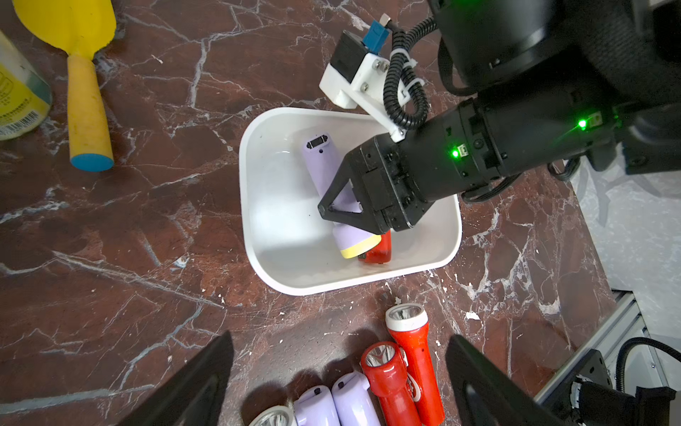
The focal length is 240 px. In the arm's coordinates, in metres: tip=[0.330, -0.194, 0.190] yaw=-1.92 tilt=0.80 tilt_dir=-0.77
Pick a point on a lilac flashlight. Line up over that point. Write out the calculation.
Lilac flashlight: at (322, 162)
Where the gripper would land: (275, 303)
Gap right in the picture ≈ 0.028 m
Gap up in the picture ≈ 0.127 m
Picture right, in the arm's axes = (cos(yaw), sin(yaw)) = (cos(-1.92), sin(-1.92)) = (-0.342, -0.940)
Picture up, in the arm's axes = (-sin(yaw), cos(yaw)) = (0.940, -0.342)
Move = gap right * picture right + gap up * picture up = 0.028 * (-0.342, -0.940) + 0.127 * (0.940, -0.342) = (0.110, -0.070) m
Target = tip + move = (0.330, -0.194) + (0.110, -0.070) = (0.440, -0.264) m
Length of the move = sqrt(0.110^2 + (-0.070)^2) = 0.130 m
Lined up before moving (within 0.02 m)? 0.130 >= 0.02, so no
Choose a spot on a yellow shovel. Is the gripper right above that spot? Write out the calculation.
Yellow shovel: at (79, 74)
Where the gripper would land: (275, 303)
Gap right in the picture ≈ -0.184 m
Gap up in the picture ≈ 0.189 m
Picture right, in the arm's axes = (cos(yaw), sin(yaw)) = (cos(-1.92), sin(-1.92)) = (-0.342, -0.940)
Picture up, in the arm's axes = (-sin(yaw), cos(yaw)) = (0.940, -0.342)
Move = gap right * picture right + gap up * picture up = -0.184 * (-0.342, -0.940) + 0.189 * (0.940, -0.342) = (0.241, 0.108) m
Target = tip + move = (0.330, -0.194) + (0.241, 0.108) = (0.571, -0.086) m
Length of the move = sqrt(0.241^2 + 0.108^2) = 0.264 m
Lined up (within 0.02 m)? 0.264 >= 0.02, so no
